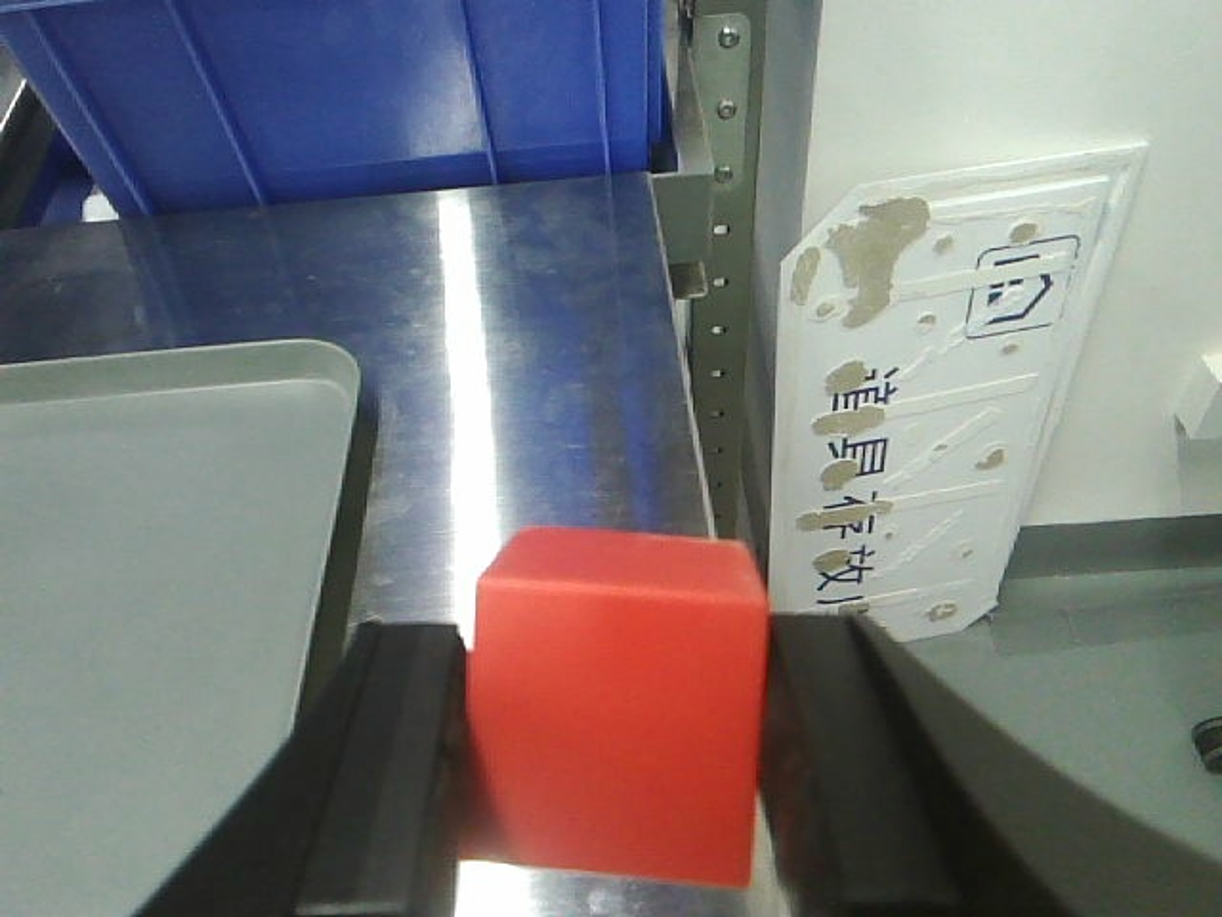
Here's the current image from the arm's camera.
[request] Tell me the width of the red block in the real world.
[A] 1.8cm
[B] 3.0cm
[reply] [B] 3.0cm
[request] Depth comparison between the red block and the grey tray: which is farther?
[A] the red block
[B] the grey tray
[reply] [B] the grey tray
